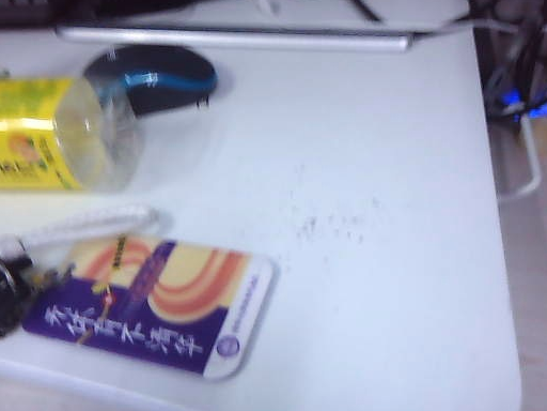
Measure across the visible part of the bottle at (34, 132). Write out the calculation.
True size: about 6.2 cm
Endpoints: (34, 79), (34, 188)
Size in the image = 188 - 79 = 109 px
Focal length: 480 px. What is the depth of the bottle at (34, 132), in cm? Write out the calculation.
Distance from the camera = focal length * true size / size in the image = 480 * 6.2 / 109 = 27.3 cm
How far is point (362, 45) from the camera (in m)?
0.381
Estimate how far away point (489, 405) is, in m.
0.193
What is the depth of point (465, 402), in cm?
19.5
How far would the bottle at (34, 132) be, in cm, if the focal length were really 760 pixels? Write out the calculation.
Distance from the camera = focal length * true size / size in the image = 760 * 6.2 / 109 = 43.2 cm
